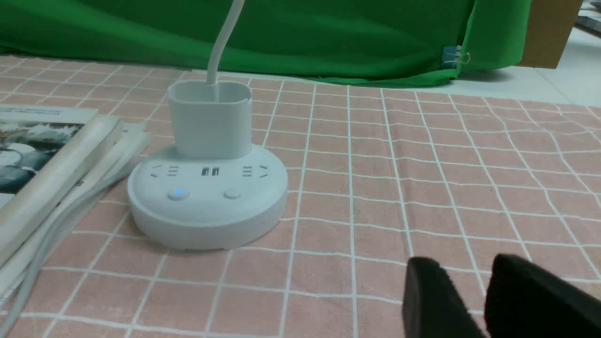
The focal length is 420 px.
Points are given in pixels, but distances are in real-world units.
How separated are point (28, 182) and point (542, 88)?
0.67 meters

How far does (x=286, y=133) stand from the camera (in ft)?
1.62

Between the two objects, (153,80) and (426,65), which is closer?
(153,80)

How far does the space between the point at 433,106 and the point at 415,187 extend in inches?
7.81

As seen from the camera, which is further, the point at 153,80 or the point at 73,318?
the point at 153,80

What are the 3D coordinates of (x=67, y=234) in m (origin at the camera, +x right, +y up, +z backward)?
(-0.189, -0.046, -0.335)

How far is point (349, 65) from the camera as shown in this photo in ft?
2.11

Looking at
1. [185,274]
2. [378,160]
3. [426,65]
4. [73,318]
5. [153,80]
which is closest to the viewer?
[73,318]

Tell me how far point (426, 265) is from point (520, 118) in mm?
532

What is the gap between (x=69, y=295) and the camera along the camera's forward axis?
0.29 m

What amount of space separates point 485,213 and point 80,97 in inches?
19.00

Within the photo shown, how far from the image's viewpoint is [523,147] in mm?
498

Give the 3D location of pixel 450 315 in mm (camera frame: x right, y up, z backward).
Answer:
(29, -28, -87)

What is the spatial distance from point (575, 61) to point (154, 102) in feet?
2.37

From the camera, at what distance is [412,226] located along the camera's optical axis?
1.222 ft

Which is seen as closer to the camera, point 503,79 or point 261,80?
point 261,80

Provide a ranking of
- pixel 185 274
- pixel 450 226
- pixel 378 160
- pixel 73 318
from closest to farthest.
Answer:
pixel 73 318
pixel 185 274
pixel 450 226
pixel 378 160

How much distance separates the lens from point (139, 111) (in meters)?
0.51

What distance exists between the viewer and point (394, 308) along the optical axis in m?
0.30

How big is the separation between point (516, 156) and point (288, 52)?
1.145ft

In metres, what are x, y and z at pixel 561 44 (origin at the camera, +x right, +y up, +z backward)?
(0.411, 0.216, -0.697)

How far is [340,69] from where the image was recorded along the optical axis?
0.64m

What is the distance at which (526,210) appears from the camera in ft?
1.31
